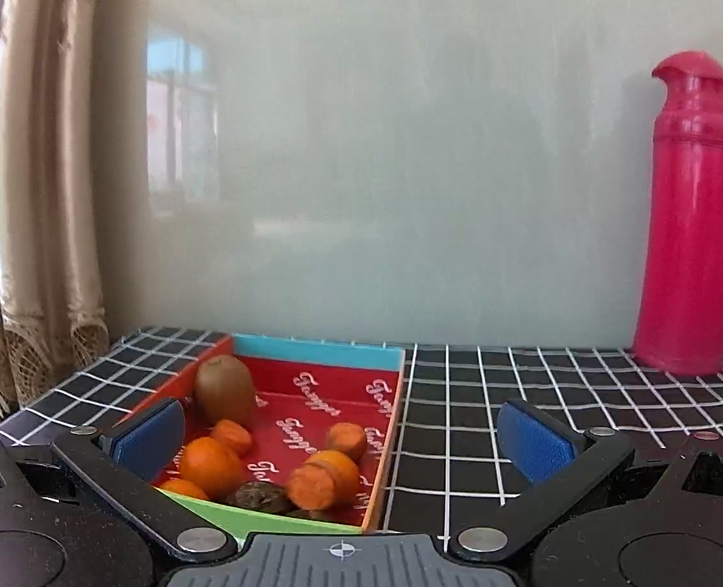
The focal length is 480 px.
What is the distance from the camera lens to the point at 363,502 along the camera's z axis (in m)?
0.290

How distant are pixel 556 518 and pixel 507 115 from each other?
573 millimetres

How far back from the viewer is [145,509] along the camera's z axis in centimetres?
6.5

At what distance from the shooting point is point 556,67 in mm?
528

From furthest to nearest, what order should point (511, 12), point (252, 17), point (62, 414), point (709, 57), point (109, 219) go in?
point (109, 219), point (252, 17), point (511, 12), point (709, 57), point (62, 414)

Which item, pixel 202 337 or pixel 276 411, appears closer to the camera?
pixel 276 411

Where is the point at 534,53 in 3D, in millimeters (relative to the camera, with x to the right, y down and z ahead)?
(224, -305, 529)

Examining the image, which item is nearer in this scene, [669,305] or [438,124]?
[669,305]

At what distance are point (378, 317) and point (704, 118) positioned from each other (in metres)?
0.486

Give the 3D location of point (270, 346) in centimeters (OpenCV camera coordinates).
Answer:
(-8.5, 5.0, 44.1)

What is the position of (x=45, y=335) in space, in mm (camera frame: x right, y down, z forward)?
(-454, 63, 579)

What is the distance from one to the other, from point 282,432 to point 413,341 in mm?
291

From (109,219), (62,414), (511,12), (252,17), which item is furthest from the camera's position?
(109,219)

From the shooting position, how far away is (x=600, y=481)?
2.95 inches

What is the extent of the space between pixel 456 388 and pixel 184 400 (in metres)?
0.268

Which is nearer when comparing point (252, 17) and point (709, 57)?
point (709, 57)

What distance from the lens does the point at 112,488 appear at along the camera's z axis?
70 millimetres

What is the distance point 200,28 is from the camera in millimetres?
581

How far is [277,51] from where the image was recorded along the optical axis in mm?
576

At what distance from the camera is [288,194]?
61.8cm

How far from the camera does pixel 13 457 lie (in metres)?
0.075

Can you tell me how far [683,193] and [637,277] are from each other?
0.152m

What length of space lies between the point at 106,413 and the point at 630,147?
2.221 ft
